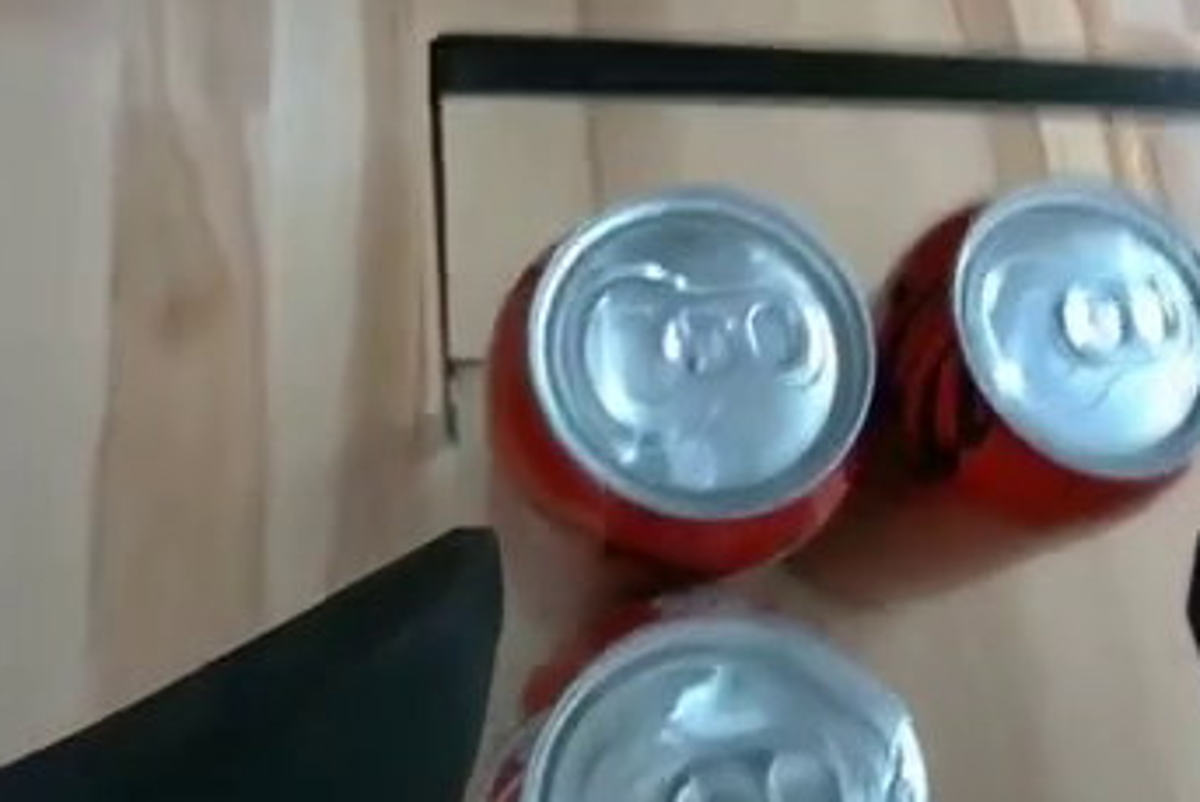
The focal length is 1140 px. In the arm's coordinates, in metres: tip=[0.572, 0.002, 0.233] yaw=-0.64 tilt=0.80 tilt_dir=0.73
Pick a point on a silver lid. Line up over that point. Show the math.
Silver lid: at (697, 362)
Going straight down, the gripper lands at: (757, 686)
Offset right in the picture ≈ -0.010 m
Offset up in the picture ≈ 0.046 m
Picture right, in the arm's axes = (cos(yaw), sin(yaw)) = (cos(-0.64), sin(-0.64)) = (0.802, -0.597)
Picture up, in the arm's axes = (-sin(yaw), cos(yaw)) = (0.597, 0.802)
Move = offset right × picture right + offset up × picture up = -0.010 × (0.802, -0.597) + 0.046 × (0.597, 0.802) = (0.019, 0.043) m
Target = tip + move = (0.572, 0.002) + (0.019, 0.043) = (0.591, 0.045) m
Distance to move = √(0.019² + 0.043²) = 0.047 m
Lined up before the move (within 0.02 m)? 0.047 ≥ 0.02, so no
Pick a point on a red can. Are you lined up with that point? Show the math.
Red can: at (1058, 351)
Going straight down, the gripper lands at: (757, 686)
Offset right in the picture ≈ 0.051 m
Offset up in the picture ≈ 0.057 m
Picture right, in the arm's axes = (cos(yaw), sin(yaw)) = (cos(-0.64), sin(-0.64)) = (0.802, -0.597)
Picture up, in the arm's axes = (-sin(yaw), cos(yaw)) = (0.597, 0.802)
Move = offset right × picture right + offset up × picture up = 0.051 × (0.802, -0.597) + 0.057 × (0.597, 0.802) = (0.075, 0.015) m
Target = tip + move = (0.572, 0.002) + (0.075, 0.015) = (0.647, 0.017) m
Distance to move = √(0.075² + 0.015²) = 0.076 m
Lined up (within 0.02 m)? 0.076 ≥ 0.02, so no
